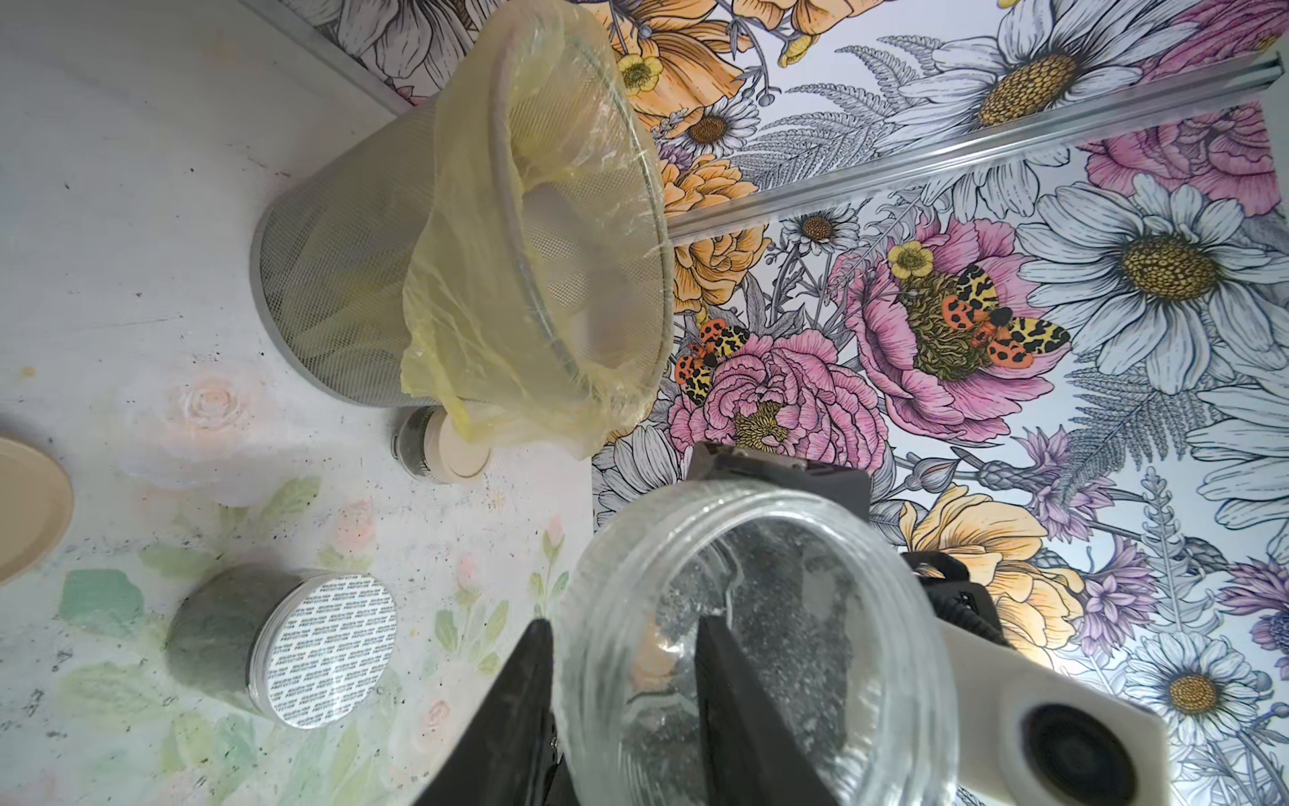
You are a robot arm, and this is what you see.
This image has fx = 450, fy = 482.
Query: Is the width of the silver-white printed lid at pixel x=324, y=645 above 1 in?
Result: yes
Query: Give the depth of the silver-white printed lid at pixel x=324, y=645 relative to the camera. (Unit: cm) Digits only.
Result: 27.8
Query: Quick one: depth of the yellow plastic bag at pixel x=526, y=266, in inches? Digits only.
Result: 9.3
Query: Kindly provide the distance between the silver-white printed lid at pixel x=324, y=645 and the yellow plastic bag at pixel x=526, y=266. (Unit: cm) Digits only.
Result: 25.0
